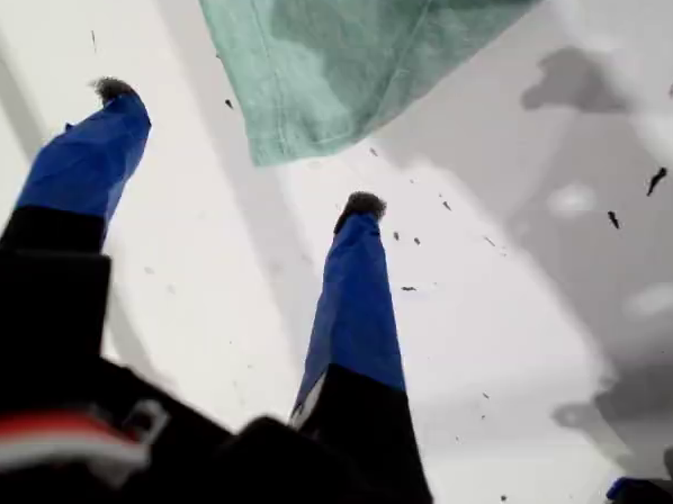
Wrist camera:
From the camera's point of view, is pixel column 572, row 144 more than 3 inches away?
yes
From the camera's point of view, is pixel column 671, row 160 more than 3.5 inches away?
yes
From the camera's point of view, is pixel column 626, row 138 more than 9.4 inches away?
no
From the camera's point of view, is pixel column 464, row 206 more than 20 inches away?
no
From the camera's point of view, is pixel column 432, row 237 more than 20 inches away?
no
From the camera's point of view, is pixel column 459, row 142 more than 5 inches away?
yes
